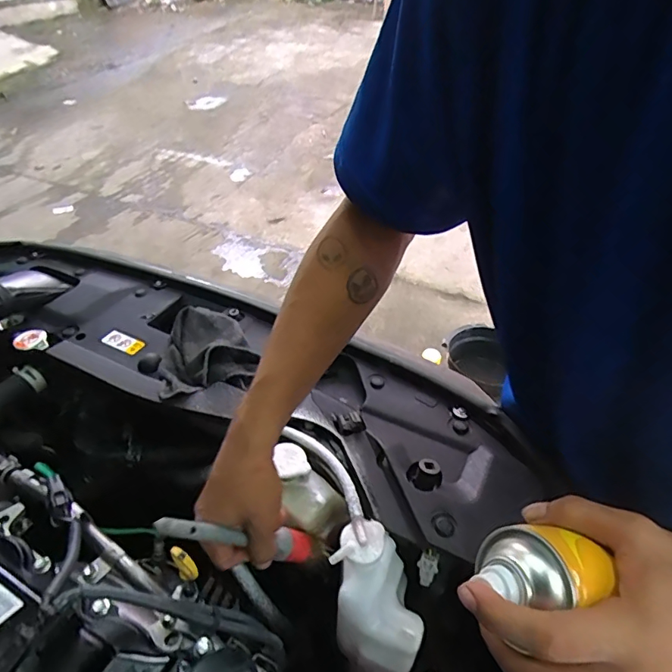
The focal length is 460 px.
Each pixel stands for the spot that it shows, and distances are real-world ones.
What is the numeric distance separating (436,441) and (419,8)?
16.78 inches

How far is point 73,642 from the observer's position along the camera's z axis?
1.193 feet

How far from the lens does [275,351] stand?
1.284 ft

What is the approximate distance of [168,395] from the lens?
0.553 m

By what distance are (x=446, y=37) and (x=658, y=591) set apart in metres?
0.307

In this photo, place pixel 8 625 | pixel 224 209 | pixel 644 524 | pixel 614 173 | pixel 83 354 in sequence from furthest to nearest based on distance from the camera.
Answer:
pixel 224 209
pixel 83 354
pixel 8 625
pixel 644 524
pixel 614 173

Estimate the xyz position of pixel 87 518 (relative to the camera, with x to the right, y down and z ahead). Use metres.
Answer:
(-0.270, 0.199, 0.491)

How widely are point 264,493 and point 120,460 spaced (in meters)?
0.318

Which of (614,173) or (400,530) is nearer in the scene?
(614,173)

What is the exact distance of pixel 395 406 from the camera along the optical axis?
589 millimetres

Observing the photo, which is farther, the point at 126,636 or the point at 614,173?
the point at 126,636

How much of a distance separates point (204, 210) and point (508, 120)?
8.732 feet

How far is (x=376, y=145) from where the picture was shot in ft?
1.137

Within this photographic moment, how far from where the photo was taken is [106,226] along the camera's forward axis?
256.7cm

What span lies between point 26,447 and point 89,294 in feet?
0.882

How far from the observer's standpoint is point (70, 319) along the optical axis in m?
0.715

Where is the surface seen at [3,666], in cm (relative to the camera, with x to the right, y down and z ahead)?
(-23.6, 23.4, 31.7)

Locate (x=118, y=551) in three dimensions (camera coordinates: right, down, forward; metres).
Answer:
(-0.222, 0.221, 0.461)

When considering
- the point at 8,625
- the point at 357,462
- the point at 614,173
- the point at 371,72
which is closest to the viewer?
the point at 614,173

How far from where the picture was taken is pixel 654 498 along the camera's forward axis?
352 mm

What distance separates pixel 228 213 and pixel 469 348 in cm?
169.3

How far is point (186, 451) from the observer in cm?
62.0
